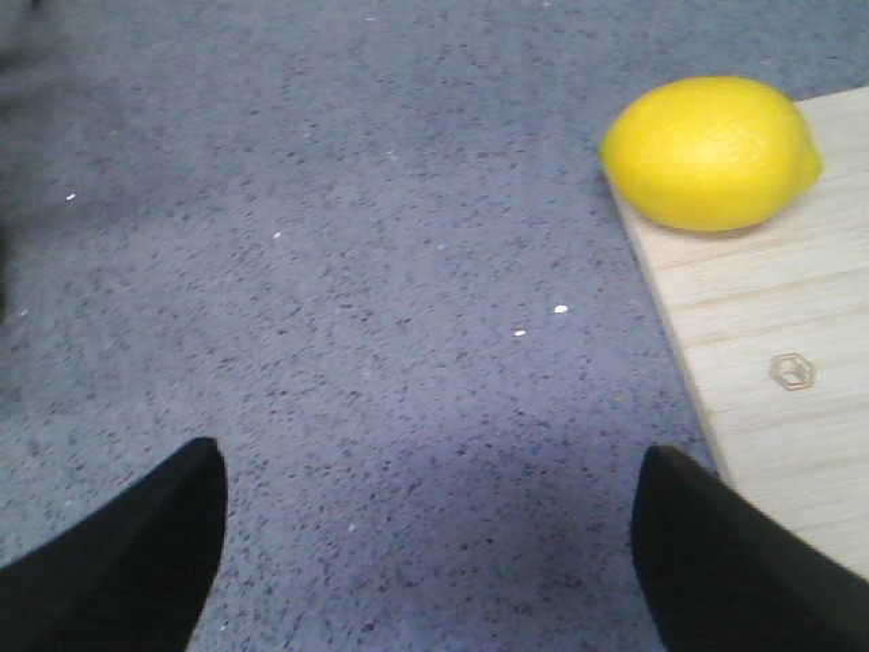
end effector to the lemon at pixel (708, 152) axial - 17.5 cm.
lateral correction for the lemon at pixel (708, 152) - Right.
